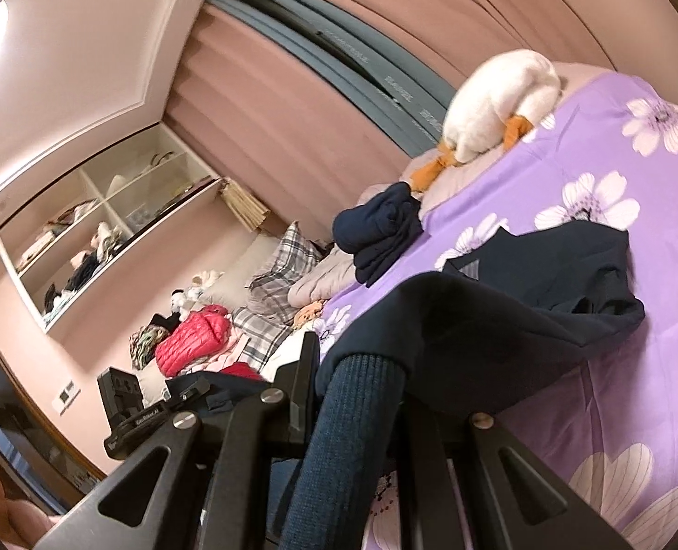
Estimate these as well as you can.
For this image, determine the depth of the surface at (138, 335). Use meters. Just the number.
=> 1.322
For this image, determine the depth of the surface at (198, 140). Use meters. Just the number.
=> 1.839
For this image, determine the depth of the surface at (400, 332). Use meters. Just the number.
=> 0.082
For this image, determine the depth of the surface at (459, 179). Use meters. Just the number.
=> 0.770
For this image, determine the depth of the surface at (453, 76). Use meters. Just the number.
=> 1.037
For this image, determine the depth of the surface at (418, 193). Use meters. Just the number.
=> 1.077
